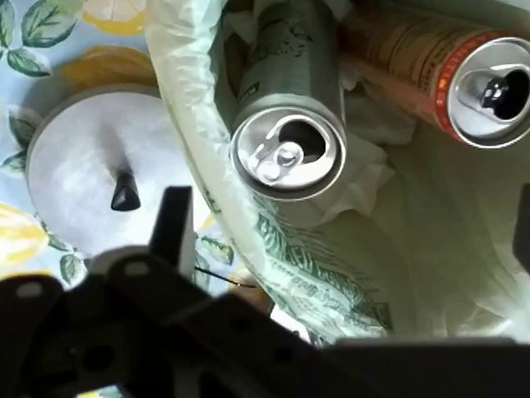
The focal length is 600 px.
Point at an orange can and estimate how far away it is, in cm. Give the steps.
Location: (456, 71)
Endpoints: (427, 121), (457, 19)
Size in the image = √((457 - 427)² + (121 - 19)²) = 106 px
Physical size ≈ 5.3 cm
Distance = focal length × physical size / size in the image = 600 × 5.3 / 106 = 30.0 cm
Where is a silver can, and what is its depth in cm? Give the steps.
Location: (287, 141)
Endpoints: (239, 98), (341, 98)
Size in the image = 341 - 239 = 102 px
Physical size ≈ 5.0 cm
Distance = focal length × physical size / size in the image = 600 × 5.0 / 102 = 29.4 cm
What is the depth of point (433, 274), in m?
0.365
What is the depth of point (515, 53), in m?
0.280
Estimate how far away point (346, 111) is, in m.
0.457
